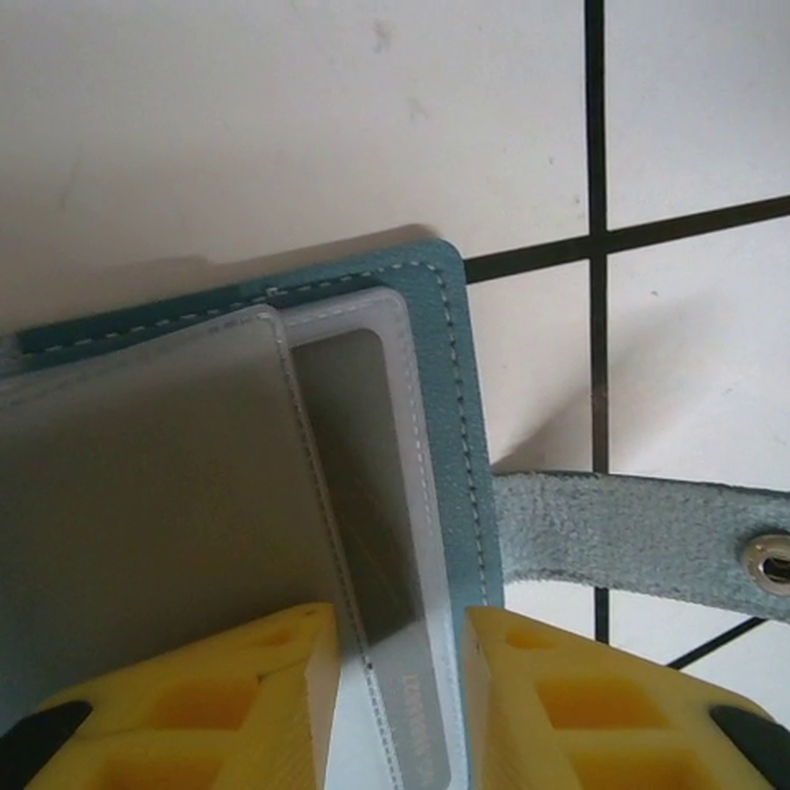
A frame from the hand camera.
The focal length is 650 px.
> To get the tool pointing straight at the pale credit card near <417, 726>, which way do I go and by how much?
Shift it 3 mm to the right and 25 mm down.
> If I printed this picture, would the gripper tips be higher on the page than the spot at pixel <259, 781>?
Yes.
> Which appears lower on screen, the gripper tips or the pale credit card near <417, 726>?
The pale credit card near <417, 726> is lower in the picture.
